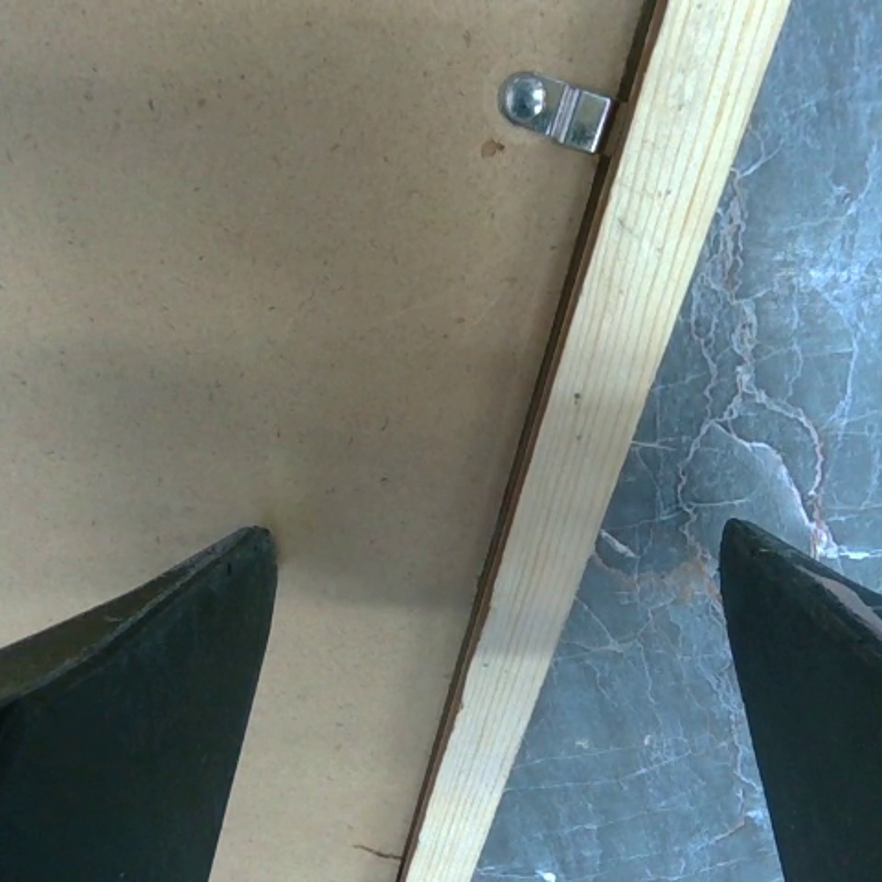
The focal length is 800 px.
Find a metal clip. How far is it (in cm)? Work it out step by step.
Position in the image: (548, 105)
Edge pixels: (502, 93), (605, 127)
Span in the image = √((605 − 502)² + (127 − 93)²) = 108 px
Real span ≈ 1.5 cm
Distance from the camera = focal length × real span ÷ span in the image = 800 × 1.5 ÷ 108 = 11.1 cm
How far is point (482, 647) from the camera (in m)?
0.148
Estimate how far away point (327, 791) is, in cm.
18.5
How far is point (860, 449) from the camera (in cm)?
14.8
